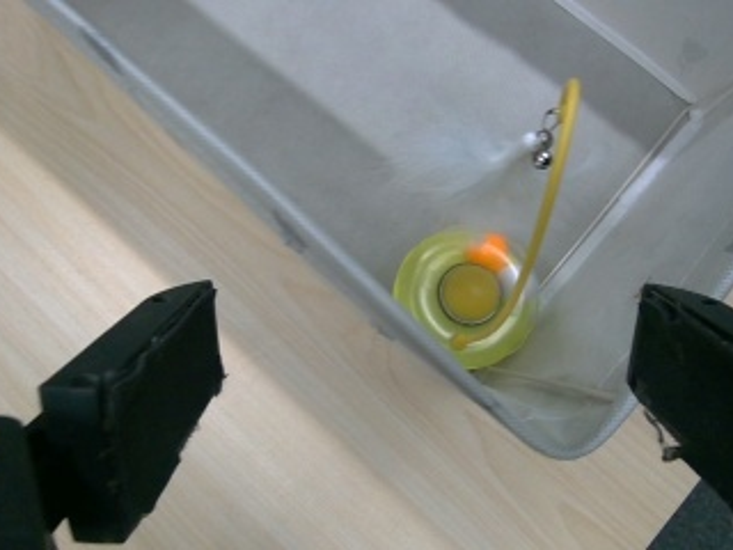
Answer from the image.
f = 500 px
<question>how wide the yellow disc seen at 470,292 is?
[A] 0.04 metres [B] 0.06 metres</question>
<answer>A</answer>
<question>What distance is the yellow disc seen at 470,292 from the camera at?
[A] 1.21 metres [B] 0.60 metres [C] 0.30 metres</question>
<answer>C</answer>
